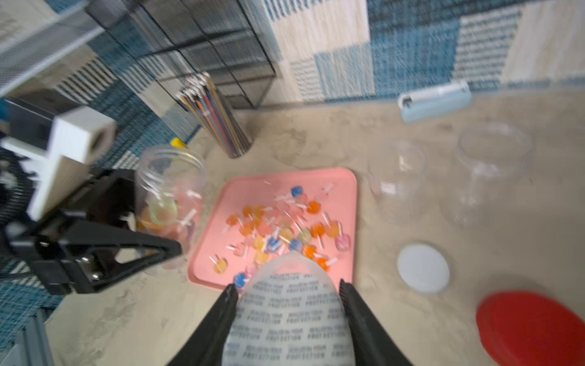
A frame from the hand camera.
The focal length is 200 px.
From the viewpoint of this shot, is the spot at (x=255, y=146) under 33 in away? yes
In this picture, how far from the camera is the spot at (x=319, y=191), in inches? 14.9 in
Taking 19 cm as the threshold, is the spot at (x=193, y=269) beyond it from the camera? yes
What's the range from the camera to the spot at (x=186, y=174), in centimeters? 18.8 cm
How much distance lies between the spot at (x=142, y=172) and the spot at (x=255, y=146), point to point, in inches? 15.0 in
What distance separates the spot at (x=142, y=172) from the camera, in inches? 7.0 in
